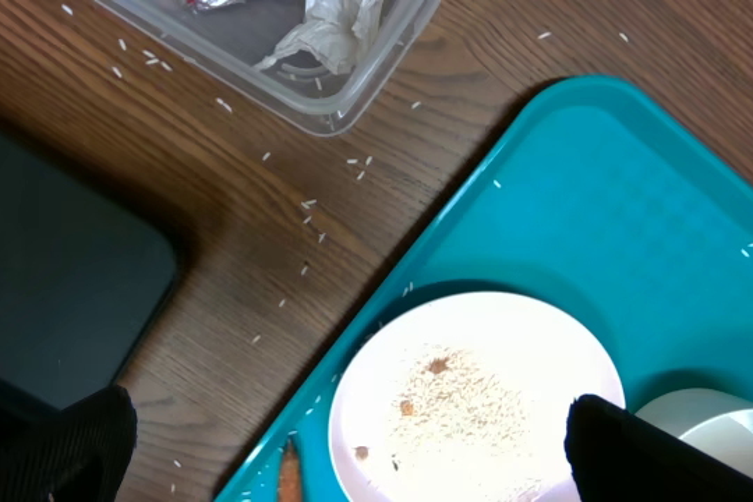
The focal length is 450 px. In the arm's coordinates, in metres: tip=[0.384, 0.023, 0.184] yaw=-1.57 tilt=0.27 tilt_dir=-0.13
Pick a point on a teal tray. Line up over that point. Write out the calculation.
Teal tray: at (622, 229)
Where the gripper would land: (339, 250)
Error right in the picture ~ 0.175 m
Error up in the picture ~ 0.016 m
Picture right, in the arm's axes = (cos(yaw), sin(yaw)) = (cos(-1.57), sin(-1.57)) = (0.001, -1.000)
Picture up, in the arm's axes = (-sin(yaw), cos(yaw)) = (1.000, 0.001)
Move = error right * picture right + error up * picture up = 0.175 * (0.001, -1.000) + 0.016 * (1.000, 0.001) = (0.016, -0.175) m
Target = tip + move = (0.384, 0.023) + (0.016, -0.175) = (0.400, -0.152) m
Distance to move = sqrt(0.016**2 + (-0.175)**2) = 0.176 m
Lined up before moving (within 0.02 m)? 0.176 >= 0.02, so no
